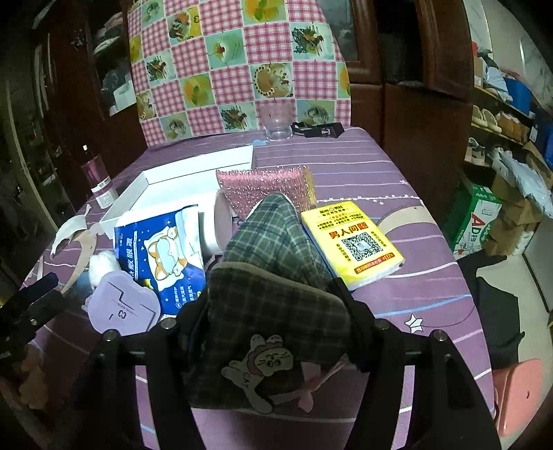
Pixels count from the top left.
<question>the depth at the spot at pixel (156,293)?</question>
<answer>17.2 centimeters</answer>
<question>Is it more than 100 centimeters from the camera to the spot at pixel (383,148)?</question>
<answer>Nope</answer>
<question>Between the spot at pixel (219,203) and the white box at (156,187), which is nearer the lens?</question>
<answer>The spot at pixel (219,203)</answer>
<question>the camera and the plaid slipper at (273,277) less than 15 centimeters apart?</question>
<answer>Yep</answer>
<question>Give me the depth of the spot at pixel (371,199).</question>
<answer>27.6 centimeters</answer>
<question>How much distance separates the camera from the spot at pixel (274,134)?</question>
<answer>52.1 centimeters</answer>
